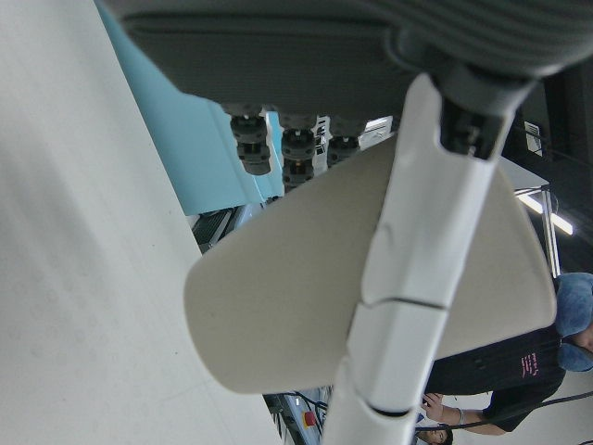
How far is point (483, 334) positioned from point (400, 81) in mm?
67

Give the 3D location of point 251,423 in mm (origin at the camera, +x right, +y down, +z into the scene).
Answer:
(-55, 239, 505)

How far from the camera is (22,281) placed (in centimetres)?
24.6

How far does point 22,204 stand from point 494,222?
26.8cm

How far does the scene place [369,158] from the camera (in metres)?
0.11

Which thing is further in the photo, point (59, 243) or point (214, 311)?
point (59, 243)

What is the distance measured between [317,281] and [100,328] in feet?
0.80

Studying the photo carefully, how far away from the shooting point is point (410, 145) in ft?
0.25

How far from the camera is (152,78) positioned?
17.41 inches

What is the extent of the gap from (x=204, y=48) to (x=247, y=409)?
498 mm

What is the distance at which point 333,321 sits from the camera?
0.11m

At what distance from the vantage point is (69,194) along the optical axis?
0.998 feet

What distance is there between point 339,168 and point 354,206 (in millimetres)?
13

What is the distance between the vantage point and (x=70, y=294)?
11.04 inches

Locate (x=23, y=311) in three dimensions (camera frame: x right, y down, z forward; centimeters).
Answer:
(-15.5, 5.2, 24.2)

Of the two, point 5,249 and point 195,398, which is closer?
point 5,249

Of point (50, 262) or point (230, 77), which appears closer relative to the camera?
point (230, 77)

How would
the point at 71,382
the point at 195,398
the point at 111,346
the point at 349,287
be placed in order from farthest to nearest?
1. the point at 195,398
2. the point at 111,346
3. the point at 71,382
4. the point at 349,287

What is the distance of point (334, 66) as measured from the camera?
7.9 cm

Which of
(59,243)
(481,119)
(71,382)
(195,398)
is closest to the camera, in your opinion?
(481,119)

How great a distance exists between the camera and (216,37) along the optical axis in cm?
7.5

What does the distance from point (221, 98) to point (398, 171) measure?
4.0cm

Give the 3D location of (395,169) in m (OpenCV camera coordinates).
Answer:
(0.018, -0.010, 0.081)
